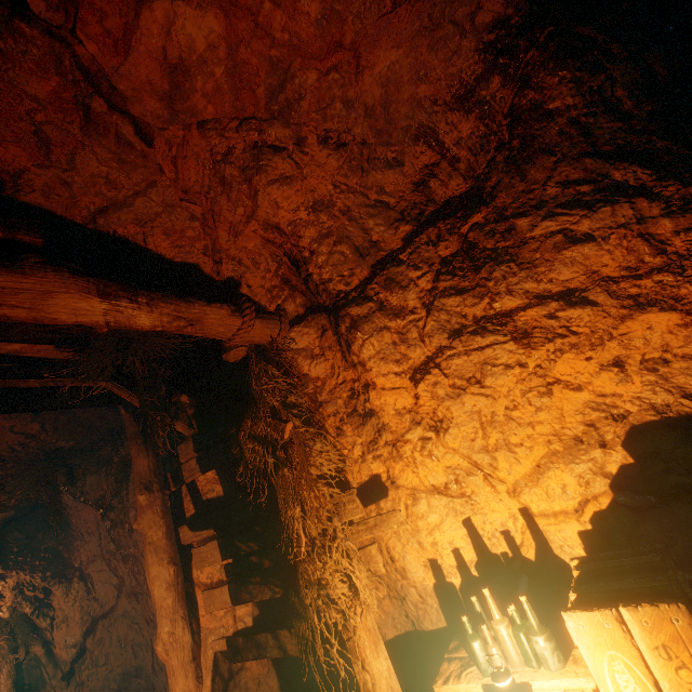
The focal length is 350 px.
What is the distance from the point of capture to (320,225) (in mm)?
2906

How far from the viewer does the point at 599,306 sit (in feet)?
8.07

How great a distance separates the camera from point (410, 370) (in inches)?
124

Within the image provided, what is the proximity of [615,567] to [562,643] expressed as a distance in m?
0.70

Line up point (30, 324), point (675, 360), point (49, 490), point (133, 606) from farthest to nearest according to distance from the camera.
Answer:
point (133, 606)
point (49, 490)
point (30, 324)
point (675, 360)

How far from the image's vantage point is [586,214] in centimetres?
241

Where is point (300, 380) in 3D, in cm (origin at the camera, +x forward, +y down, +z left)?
(361, 36, 48)

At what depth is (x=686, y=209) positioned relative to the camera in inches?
86.7

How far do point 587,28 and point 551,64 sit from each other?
0.88 feet

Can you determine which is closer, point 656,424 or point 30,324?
point 656,424

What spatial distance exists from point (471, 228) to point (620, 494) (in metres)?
2.31

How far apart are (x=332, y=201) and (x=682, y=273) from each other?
2.49 meters

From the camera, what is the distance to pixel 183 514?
15.5ft

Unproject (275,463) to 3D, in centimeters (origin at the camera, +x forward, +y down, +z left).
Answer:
(414, 141, 85)

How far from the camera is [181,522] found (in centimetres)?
471

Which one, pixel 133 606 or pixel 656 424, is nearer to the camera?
pixel 656 424

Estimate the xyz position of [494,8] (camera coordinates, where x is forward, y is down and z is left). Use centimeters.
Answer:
(223, -218, -96)

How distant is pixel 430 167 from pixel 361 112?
0.78m

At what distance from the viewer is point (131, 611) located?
19.0ft

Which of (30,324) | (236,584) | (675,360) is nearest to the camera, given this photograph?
(675,360)

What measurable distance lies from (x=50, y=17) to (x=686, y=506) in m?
4.48

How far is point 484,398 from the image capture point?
2957 mm

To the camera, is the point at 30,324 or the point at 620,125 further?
the point at 30,324
